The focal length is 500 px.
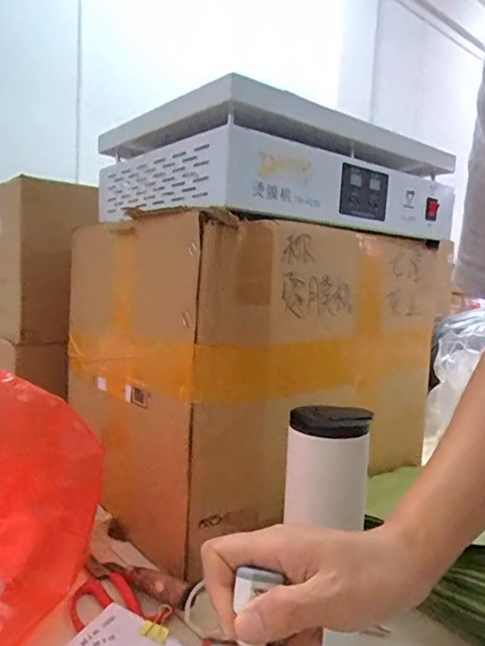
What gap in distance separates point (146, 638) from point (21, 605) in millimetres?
115

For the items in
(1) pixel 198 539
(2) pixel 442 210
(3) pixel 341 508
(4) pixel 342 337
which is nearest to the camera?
(3) pixel 341 508

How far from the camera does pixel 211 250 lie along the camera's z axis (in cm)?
49.1

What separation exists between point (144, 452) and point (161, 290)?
0.184 meters

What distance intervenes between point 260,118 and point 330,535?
0.419 metres

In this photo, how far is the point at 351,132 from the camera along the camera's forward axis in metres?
0.630

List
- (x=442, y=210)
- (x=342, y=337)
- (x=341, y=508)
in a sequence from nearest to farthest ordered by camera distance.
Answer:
(x=341, y=508)
(x=342, y=337)
(x=442, y=210)

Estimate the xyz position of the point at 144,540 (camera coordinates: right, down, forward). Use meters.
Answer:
(-0.110, 0.244, 0.560)

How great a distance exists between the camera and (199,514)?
515 mm

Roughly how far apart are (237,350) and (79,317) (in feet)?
1.189

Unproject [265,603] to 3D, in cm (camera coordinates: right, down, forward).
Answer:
(1.1, 13.5, 24.1)

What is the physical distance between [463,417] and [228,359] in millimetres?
242

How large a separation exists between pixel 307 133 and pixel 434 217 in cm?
24.2

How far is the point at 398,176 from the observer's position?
64.8cm

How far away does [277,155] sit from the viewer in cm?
52.1

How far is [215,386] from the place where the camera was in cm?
51.4

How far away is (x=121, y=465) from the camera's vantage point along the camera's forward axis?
55.5 centimetres

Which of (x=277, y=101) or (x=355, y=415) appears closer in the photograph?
(x=355, y=415)

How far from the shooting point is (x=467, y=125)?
724mm

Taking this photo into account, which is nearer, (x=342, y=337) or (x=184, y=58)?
(x=184, y=58)

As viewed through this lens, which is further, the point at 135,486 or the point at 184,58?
the point at 135,486

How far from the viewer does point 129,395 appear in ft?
1.938

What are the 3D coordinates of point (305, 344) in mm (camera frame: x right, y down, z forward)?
(71, 25, 565)
